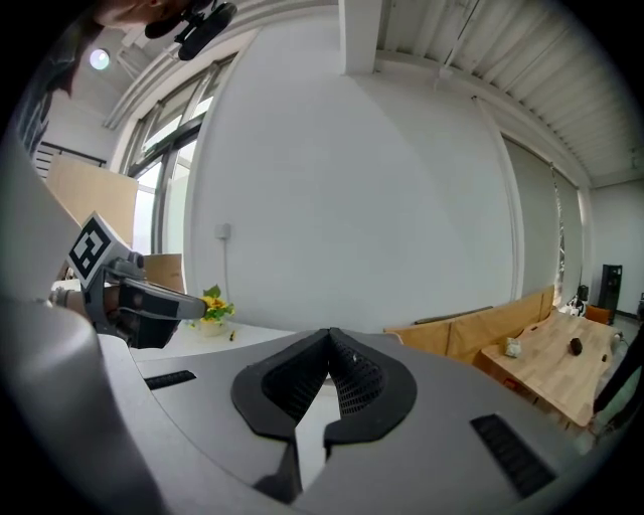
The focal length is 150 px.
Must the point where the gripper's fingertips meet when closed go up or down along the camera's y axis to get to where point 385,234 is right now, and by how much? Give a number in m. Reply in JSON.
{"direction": "up", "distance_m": 0.161}

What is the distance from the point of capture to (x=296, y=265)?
768mm

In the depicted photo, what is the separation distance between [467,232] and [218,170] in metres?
1.58

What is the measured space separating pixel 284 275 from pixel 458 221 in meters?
1.02

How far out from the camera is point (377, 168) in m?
0.71

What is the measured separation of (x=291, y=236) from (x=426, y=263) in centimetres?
72.2

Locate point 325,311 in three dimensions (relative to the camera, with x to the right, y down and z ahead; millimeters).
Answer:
(-9, 288, 767)

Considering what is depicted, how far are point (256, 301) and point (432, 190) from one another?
1160 mm

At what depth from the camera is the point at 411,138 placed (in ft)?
2.25

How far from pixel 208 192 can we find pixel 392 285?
124.3 cm

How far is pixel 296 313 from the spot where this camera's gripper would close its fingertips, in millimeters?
736

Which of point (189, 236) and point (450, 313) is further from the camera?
point (189, 236)

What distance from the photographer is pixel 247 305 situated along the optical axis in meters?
0.80

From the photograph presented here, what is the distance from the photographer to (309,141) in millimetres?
731

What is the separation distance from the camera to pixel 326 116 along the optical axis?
0.71m

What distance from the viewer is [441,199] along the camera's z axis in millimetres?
697

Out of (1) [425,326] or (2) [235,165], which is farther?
(2) [235,165]

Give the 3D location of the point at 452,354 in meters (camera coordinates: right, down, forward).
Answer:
(0.733, 0.577, 0.645)

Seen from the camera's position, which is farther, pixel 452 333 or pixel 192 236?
pixel 192 236

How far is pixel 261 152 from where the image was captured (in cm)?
75.5

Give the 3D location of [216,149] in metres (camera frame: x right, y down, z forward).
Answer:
(-0.761, -0.739, 0.780)

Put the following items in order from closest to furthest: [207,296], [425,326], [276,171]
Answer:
[207,296] < [425,326] < [276,171]

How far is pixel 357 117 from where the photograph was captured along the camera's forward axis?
70.0 centimetres

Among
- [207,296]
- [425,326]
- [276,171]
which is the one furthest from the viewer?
[276,171]

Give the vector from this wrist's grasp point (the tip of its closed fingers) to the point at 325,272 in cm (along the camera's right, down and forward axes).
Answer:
(-0.2, 2.6, 65.2)

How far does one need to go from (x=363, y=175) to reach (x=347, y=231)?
1.020 feet

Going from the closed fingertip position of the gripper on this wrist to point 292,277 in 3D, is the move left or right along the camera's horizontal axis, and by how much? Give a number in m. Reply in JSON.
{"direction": "left", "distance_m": 0.174}
